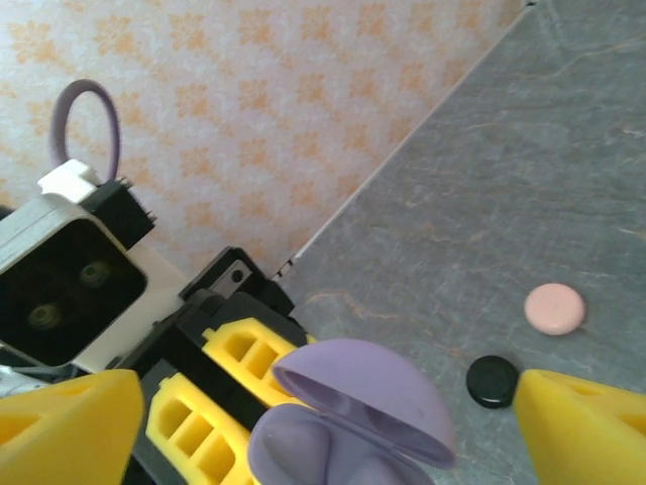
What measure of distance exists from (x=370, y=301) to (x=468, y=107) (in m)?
0.338

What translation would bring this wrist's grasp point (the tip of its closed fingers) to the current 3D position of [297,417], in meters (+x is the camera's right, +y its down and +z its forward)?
(-0.008, 0.009, 0.004)

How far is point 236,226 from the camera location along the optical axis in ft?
2.364

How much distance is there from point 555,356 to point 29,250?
1.302 feet

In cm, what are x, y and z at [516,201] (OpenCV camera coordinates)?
(22.5, -4.5, 46.8)

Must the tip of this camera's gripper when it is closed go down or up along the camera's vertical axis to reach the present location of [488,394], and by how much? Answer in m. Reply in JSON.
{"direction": "down", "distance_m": 0.109}

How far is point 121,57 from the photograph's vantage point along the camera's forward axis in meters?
0.533

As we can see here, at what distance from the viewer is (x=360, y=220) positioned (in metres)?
0.643

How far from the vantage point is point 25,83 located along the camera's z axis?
50.7cm

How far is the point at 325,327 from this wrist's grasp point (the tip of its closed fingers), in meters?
0.487

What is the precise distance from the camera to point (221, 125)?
0.626m

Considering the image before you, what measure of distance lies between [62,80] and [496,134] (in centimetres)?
58.9

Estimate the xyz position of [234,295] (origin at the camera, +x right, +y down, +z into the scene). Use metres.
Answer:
(-0.035, 0.022, 0.152)

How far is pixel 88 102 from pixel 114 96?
3.7 centimetres

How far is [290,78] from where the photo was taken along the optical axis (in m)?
0.630

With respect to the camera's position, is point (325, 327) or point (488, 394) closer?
point (488, 394)

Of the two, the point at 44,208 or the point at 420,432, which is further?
the point at 44,208

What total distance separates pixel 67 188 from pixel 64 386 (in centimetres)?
8.9

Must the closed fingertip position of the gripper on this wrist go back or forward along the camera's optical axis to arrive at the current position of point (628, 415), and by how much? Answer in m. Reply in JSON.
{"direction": "back", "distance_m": 0.024}

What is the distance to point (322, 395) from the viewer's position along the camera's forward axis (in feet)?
0.313

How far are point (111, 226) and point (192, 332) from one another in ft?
0.154

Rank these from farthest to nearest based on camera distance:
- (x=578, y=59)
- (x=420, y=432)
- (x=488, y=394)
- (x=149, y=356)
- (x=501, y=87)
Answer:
(x=501, y=87) > (x=578, y=59) > (x=488, y=394) > (x=149, y=356) > (x=420, y=432)

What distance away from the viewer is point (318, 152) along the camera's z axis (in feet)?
2.332

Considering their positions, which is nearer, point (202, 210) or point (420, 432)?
point (420, 432)

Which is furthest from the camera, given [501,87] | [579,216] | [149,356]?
[501,87]

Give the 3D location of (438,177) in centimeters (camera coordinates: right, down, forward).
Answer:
(16.3, -9.0, 57.5)

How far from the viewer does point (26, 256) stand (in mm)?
108
